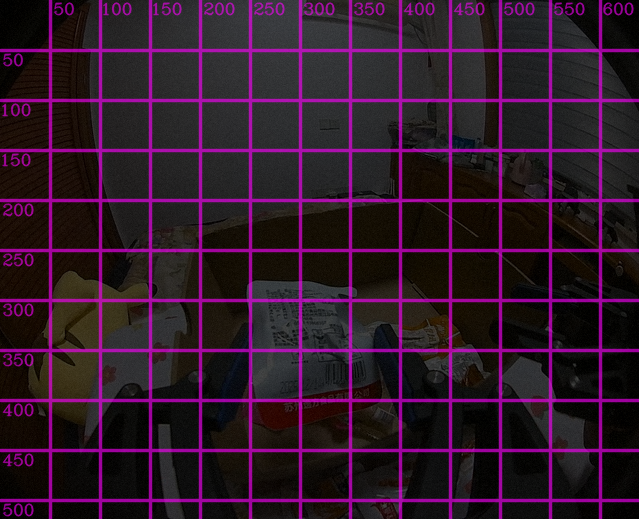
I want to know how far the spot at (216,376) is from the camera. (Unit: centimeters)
Approximately 7.5 cm
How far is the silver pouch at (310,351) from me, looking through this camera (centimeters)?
Approximately 9.8 cm
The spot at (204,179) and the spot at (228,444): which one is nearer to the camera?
The spot at (228,444)
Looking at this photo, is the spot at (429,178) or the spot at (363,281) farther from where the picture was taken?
The spot at (429,178)
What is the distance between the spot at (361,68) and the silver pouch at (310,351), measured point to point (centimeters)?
Approximately 220.3 cm
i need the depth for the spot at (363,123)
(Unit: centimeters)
Approximately 181.0 cm
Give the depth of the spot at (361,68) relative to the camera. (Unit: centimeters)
Approximately 151.6 cm
